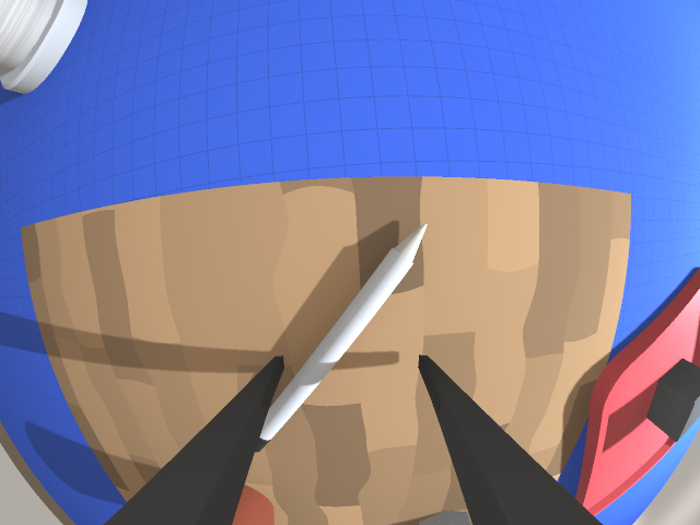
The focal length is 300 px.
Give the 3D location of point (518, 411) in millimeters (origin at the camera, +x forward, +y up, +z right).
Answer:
(139, -88, 99)

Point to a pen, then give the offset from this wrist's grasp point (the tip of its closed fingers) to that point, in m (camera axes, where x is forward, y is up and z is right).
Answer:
[342,334], offset (-0.009, 0.015, -0.003)

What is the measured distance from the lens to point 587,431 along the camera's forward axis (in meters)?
0.148

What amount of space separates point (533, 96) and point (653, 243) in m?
0.134

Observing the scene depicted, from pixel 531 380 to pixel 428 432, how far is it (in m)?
0.064

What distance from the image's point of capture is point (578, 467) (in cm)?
16.0

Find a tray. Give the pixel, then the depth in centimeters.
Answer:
(636, 403), 14.6 centimeters

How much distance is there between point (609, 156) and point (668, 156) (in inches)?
3.29

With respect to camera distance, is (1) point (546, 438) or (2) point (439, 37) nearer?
(2) point (439, 37)

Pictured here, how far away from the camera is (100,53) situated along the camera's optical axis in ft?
0.310

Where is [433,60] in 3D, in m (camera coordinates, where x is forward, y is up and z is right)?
(0.105, 0.088, 0.036)

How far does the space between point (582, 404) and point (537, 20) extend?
239mm

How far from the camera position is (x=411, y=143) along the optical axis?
11.2cm

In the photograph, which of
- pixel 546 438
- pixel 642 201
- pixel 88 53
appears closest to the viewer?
pixel 88 53

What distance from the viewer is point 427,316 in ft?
0.412

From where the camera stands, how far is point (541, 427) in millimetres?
144

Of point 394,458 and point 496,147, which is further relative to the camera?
point 394,458

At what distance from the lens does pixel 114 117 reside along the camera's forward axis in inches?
4.08

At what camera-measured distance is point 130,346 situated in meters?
0.126
